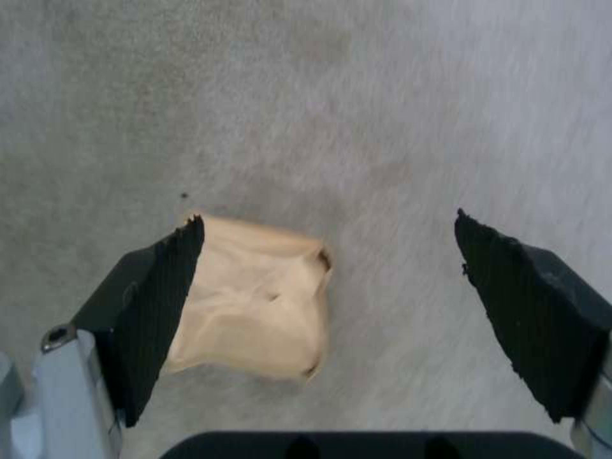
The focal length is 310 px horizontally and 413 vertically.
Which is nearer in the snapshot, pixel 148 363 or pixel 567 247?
pixel 148 363

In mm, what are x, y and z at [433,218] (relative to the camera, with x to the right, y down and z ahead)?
(156, -12, 378)

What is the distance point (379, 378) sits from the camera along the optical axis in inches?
12.50

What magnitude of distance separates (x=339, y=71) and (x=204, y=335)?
0.301 metres

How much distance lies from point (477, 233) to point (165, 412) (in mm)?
273

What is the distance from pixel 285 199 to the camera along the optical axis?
34.2 cm

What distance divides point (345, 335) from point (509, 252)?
0.789ft

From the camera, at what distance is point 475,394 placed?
335mm

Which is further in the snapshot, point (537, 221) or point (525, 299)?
point (537, 221)

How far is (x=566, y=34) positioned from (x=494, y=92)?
8.18 inches

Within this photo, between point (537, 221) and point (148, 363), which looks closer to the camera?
point (148, 363)

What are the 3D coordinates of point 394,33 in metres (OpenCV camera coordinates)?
(0.125, -0.211, 0.438)

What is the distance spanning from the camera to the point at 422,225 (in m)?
0.372

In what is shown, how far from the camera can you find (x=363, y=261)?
13.56 inches

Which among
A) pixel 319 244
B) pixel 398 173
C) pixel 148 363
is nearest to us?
pixel 148 363

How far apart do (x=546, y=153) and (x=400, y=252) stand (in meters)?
0.277

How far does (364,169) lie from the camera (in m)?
0.373

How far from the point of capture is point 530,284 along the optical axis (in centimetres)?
8.6

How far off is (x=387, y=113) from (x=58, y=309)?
15.25 inches

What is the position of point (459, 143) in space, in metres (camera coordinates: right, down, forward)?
(0.207, -0.089, 0.415)

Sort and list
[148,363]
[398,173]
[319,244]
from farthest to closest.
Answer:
[398,173], [319,244], [148,363]

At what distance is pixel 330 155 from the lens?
14.48 inches

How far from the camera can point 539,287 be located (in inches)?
3.26
